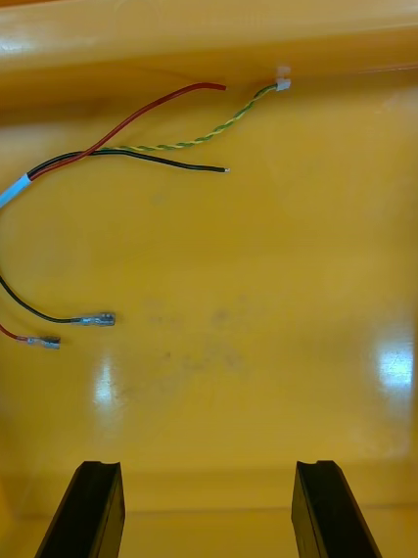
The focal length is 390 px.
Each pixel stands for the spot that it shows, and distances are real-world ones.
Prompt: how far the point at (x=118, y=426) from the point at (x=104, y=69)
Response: 200 mm

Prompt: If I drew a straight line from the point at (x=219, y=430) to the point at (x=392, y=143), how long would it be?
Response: 186 mm

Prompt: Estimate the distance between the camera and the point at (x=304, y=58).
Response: 127 mm

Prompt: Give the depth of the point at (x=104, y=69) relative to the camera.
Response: 117 mm

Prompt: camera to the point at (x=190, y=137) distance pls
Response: 174 mm

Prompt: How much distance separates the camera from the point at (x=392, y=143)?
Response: 174 mm

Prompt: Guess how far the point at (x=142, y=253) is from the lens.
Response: 196 mm

